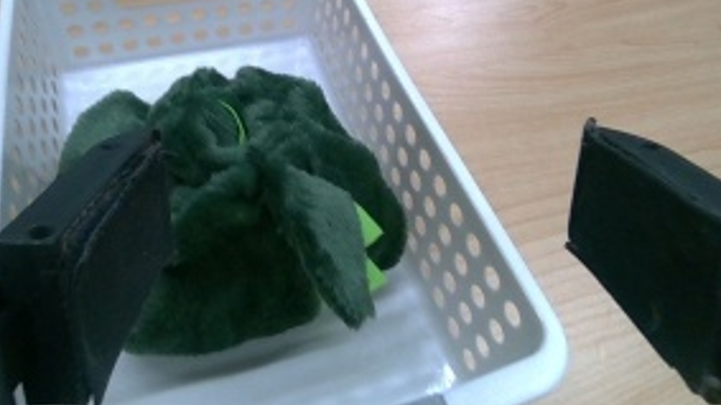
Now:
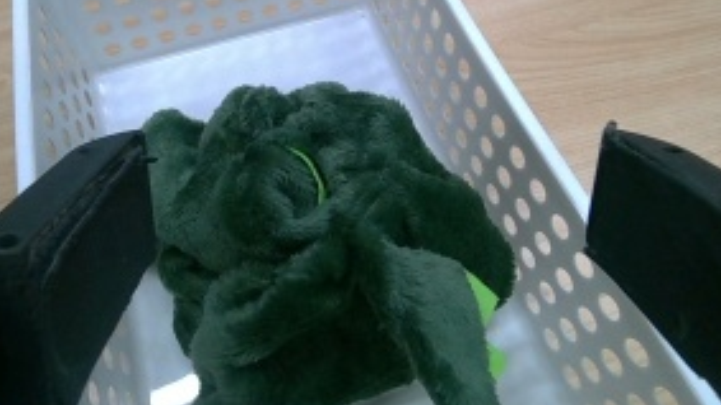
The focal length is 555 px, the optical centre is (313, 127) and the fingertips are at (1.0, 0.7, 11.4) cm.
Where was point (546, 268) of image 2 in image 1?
[432, 230]
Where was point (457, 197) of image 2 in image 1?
[355, 152]
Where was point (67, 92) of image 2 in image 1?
[37, 88]
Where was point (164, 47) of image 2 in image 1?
[127, 54]
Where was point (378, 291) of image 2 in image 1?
[277, 198]
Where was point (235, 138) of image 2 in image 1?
[177, 101]
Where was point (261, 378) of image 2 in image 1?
[179, 289]
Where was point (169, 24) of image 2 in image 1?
[134, 34]
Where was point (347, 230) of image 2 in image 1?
[259, 161]
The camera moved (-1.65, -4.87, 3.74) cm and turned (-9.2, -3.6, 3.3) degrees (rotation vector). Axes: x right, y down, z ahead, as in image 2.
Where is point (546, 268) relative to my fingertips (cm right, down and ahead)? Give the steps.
Match in image 1: (432, 230)
Lens distortion: small
With the camera's turn undone = (432, 230) rotated by (9.2, 3.6, -3.3) degrees = (470, 133)
Disparity in y = 133 - 268 = -135 px
Pixels from centre = 133 - 127 = 6 px
Depth = (focal length × move down - pixels from centre × move ahead) / disparity = (555 × (-4.87) - 6 × 3.74) / (-135) = (-2702.85 - 22.44) / (-135) = -2725.29 / (-135) = 20.2 cm
Right of the camera = (x - centre x) × depth / focal length = (546 - 313) × 20.2 / 555 = 8.5 cm
Down from the camera = (y - centre y) × depth / focal length = (268 - 127) × 20.2 / 555 = 5.1 cm
From the fingertips = (right, down, depth) - fingertips = (8.5, 5.1, 20.2) - (1.0, 0.7, 11.4) = (7.5, 4.4, 8.8) cm
Is that point where the fingertips would close? no
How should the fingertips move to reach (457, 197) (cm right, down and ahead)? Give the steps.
Match in image 1: (355, 152)
Lens distortion: small
With the camera's turn undone = (355, 152) rotated by (9.2, 3.6, -3.3) degrees = (390, 59)
Disparity in y = 59 - 197 = -138 px
Pixels from centre = 59 - 127 = -68 px
Depth = (focal length × move down - pixels from centre × move ahead) / disparity = (555 × (-4.87) - (-68) × 3.74) / (-138) = (-2702.85 - (-254.32)) / (-138) = -2448.53 / (-138) = 17.7 cm
Right of the camera = (x - centre x) × depth / focal length = (457 - 313) × 17.7 / 555 = 4.6 cm
Down from the camera = (y - centre y) × depth / focal length = (197 - 127) × 17.7 / 555 = 2.2 cm
From the fingertips = (right, down, depth) - fingertips = (4.6, 2.2, 17.7) - (1.0, 0.7, 11.4) = (3.6, 1.5, 6.3) cm
Is that point where the fingertips would close? no
